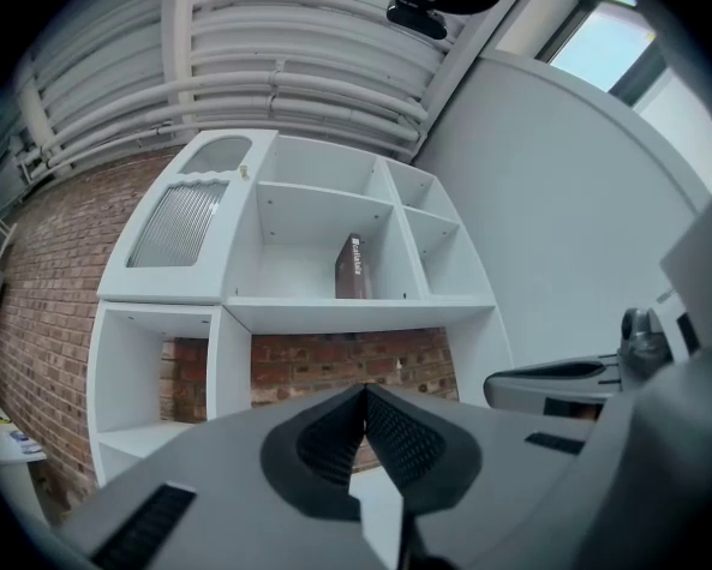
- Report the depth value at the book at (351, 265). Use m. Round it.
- 0.48 m.
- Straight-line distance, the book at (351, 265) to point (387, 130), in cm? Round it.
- 115 cm.
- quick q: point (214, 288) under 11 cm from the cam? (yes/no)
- No.
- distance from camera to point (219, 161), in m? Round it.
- 0.39 m.
